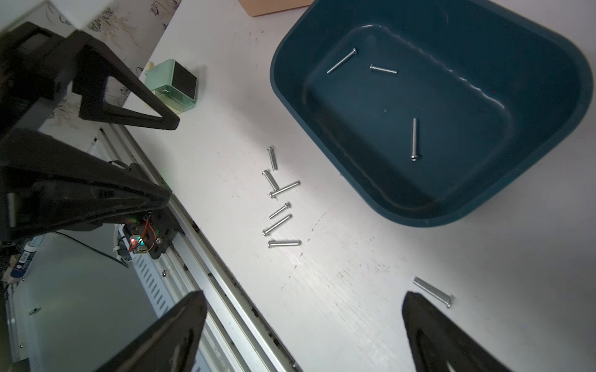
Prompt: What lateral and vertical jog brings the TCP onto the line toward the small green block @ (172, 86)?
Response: Move 8.4 inches left and 2.7 inches up.

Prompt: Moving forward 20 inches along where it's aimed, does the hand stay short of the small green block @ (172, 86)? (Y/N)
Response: N

